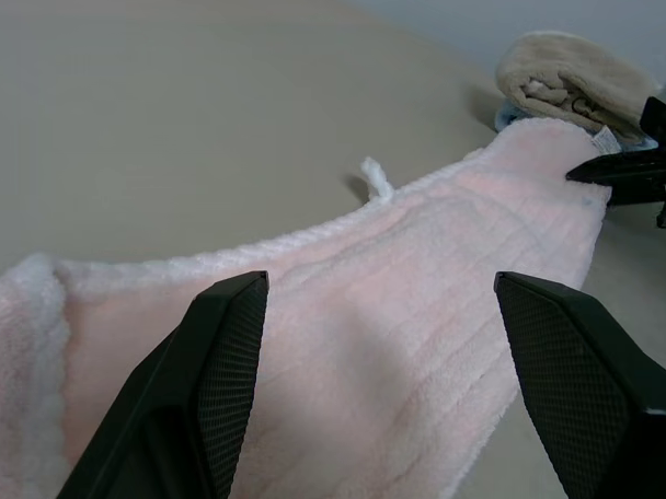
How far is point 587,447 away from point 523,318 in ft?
0.096

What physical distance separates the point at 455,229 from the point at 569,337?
0.550 ft

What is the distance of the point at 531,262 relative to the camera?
0.788ft

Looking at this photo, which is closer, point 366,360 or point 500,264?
point 366,360

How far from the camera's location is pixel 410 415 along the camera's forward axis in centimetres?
15.0

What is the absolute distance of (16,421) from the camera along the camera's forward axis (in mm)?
98

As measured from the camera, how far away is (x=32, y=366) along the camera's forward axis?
0.107 meters

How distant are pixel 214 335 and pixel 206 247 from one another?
10.7 cm

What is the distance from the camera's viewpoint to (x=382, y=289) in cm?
18.8

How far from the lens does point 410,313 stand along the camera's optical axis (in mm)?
184

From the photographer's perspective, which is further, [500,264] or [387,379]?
[500,264]

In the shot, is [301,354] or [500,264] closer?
[301,354]

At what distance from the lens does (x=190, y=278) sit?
15.7 centimetres

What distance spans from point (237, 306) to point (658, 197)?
14.02 inches

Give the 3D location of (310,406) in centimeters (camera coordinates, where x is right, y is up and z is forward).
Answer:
(-0.7, -5.1, 14.1)

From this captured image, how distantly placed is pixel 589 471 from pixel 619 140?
14.88 inches

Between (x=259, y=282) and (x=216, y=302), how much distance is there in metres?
0.020

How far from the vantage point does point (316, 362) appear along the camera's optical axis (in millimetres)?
153

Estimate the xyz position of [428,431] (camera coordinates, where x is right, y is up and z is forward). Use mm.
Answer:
(33, -62, 147)

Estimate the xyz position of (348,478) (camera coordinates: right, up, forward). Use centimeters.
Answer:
(0.5, -6.9, 12.9)

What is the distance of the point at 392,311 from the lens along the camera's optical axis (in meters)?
0.181

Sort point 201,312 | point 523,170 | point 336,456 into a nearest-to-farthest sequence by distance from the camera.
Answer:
point 201,312, point 336,456, point 523,170

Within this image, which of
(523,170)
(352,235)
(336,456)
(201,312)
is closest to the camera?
(201,312)
